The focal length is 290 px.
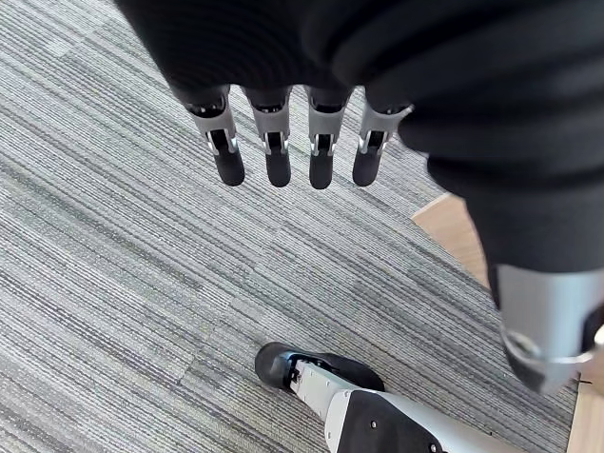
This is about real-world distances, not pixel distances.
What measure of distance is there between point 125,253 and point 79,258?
0.062 meters

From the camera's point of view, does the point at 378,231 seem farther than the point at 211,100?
Yes

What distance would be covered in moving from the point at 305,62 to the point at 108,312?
1.583 feet

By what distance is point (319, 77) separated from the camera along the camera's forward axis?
68 millimetres

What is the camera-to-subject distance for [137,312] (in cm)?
42.6

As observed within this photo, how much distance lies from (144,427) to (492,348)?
55.0cm

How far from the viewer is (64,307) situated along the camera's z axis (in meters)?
0.415

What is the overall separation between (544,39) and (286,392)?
1.531 ft

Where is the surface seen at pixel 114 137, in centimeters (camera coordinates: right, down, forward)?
(-32.0, -15.2, 50.6)

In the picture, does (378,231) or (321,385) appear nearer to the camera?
(321,385)

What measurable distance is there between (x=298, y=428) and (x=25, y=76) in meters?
0.736

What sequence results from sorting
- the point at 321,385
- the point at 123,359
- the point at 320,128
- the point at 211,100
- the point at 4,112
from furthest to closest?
the point at 4,112
the point at 123,359
the point at 321,385
the point at 320,128
the point at 211,100

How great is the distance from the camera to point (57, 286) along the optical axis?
1.385ft

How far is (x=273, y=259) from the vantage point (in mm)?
475

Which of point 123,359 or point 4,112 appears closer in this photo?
point 123,359

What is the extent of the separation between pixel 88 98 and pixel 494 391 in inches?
33.52

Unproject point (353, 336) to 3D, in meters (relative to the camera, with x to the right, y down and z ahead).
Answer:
(0.082, 0.175, 0.451)

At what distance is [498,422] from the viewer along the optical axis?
44.3 cm

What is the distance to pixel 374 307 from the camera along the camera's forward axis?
0.470 metres

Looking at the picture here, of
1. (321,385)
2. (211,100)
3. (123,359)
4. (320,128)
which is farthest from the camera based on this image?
(123,359)

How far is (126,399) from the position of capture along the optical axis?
390 mm

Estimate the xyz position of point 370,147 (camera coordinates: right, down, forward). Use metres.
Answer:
(0.036, -0.041, 0.149)

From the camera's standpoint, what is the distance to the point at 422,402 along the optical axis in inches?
17.00
